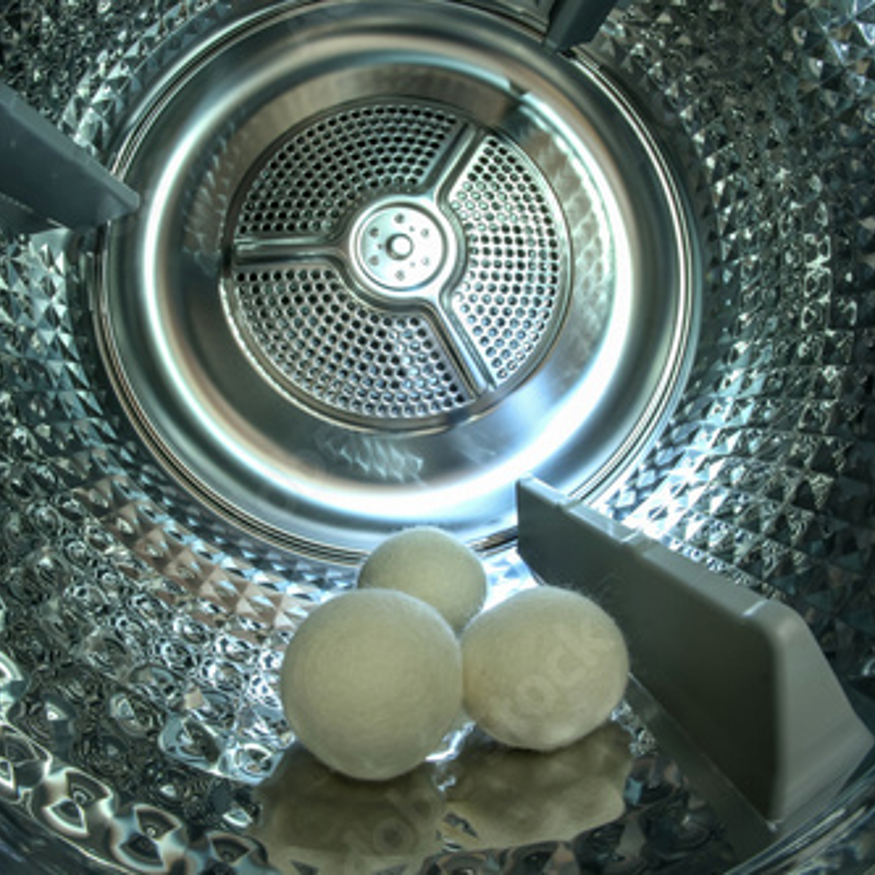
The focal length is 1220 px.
Could a parallel gripper set to 50 mm close around the white dryer ball located at (x=371, y=684)? Answer: no
